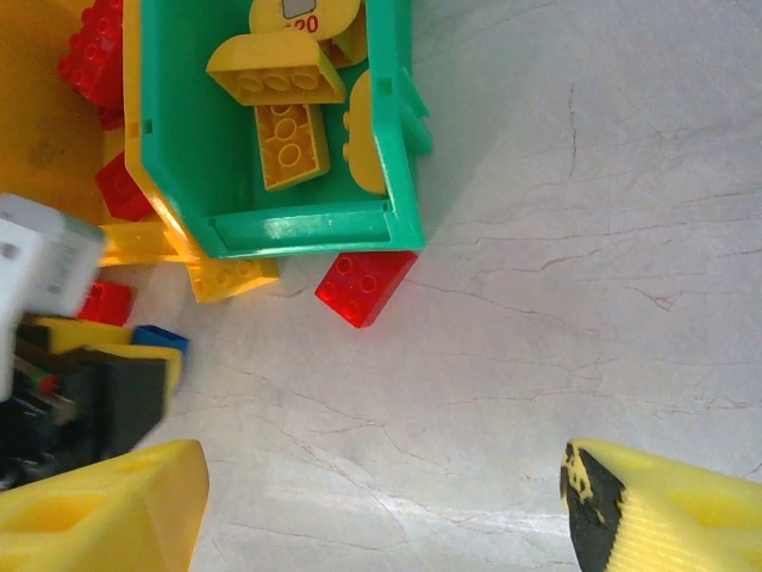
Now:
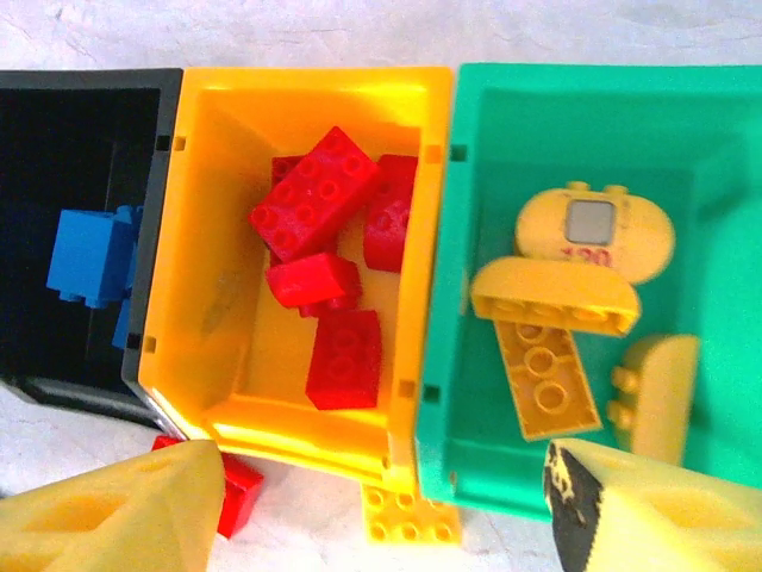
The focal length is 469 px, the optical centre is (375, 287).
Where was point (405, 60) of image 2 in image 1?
out of view
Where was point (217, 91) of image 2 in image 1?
out of view
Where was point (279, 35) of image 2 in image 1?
out of view
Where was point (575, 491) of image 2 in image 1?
on the gripper
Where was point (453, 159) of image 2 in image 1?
out of view
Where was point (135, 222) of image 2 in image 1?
out of view
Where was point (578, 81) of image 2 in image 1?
out of view
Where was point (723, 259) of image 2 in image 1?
out of view
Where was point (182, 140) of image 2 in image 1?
out of view
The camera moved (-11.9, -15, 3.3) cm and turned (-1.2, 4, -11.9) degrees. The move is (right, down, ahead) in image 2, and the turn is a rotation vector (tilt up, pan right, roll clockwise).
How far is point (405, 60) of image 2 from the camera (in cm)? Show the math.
Same point in image 1: out of view, so can't triangulate
Estimated depth ≈ 26.3 cm
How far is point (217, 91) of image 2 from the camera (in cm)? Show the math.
Same point in image 1: out of view, so can't triangulate
Estimated depth ≈ 20.3 cm
